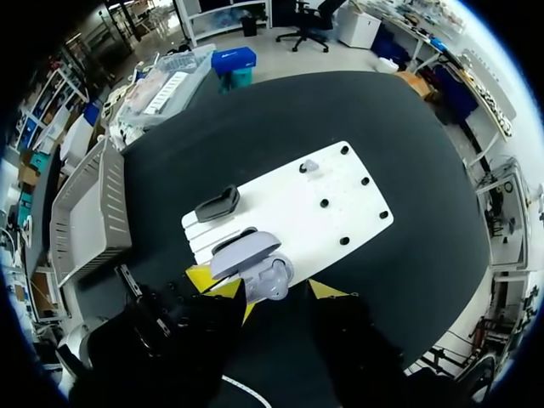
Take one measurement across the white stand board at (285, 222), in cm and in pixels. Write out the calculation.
Physical size ~ 15.6 cm
Endpoints: (262, 176), (312, 274)
Size in the image = sqrt((312 - 262)**2 + (274 - 176)**2) = 110 px
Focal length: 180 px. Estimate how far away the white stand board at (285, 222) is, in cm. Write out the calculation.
Distance from the camera = focal length * physical size / size in the image = 180 * 15.6 / 110 = 25.5 cm
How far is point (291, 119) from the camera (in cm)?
29.3
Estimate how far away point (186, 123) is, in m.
0.299
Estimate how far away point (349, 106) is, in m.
0.302
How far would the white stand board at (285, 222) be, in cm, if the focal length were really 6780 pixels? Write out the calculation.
Distance from the camera = focal length * physical size / size in the image = 6780 * 15.6 / 110 = 961.5 cm
